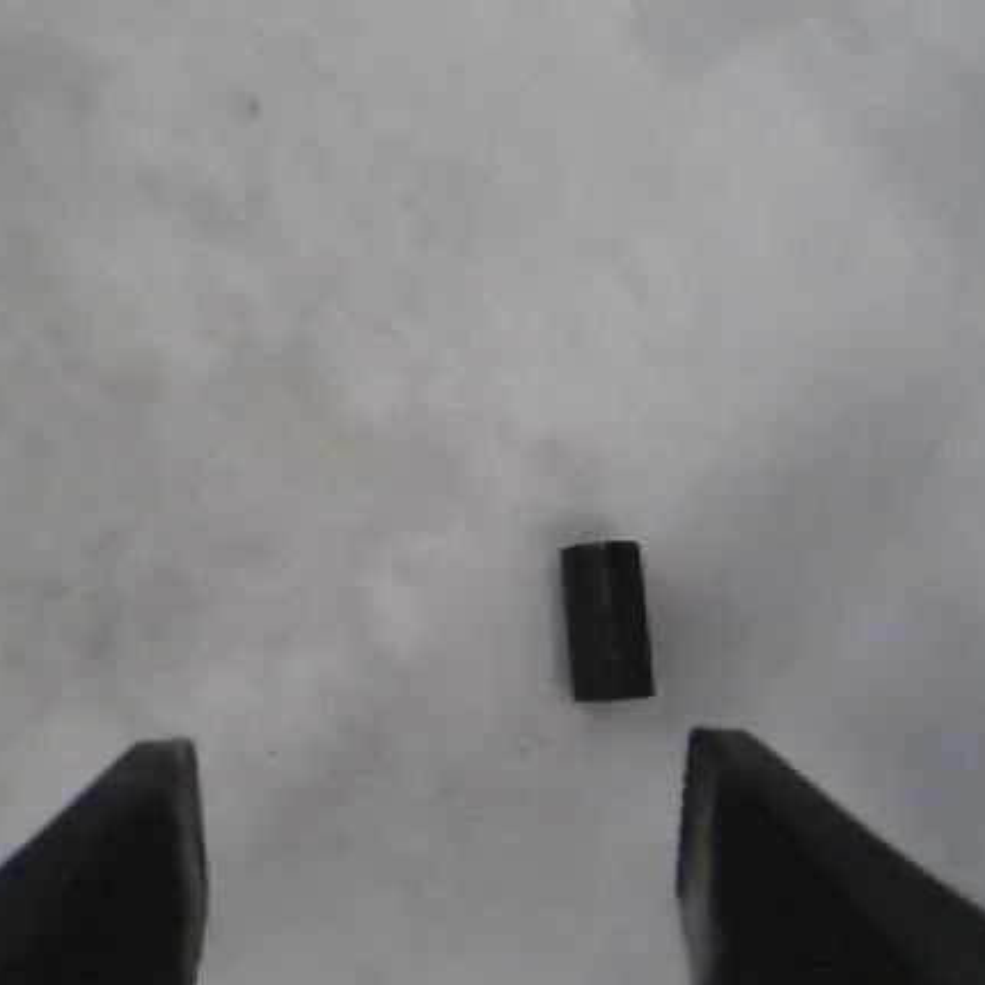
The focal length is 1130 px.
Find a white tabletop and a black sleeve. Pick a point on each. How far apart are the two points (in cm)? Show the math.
White tabletop: at (154, 344), depth: about 25.3 cm
Black sleeve: at (603, 621), depth: about 25.5 cm
Difference across the image: about 11.8 cm
Depth difference = 25.5 - 25.3 = 0.2 cm
Straight-line distance = sqrt(difference across the image^2 + depth difference^2) = sqrt(11.8^2 + 0.2^2) = 11.8 cm
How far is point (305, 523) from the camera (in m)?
0.254
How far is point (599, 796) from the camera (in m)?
0.260
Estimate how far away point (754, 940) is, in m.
0.101
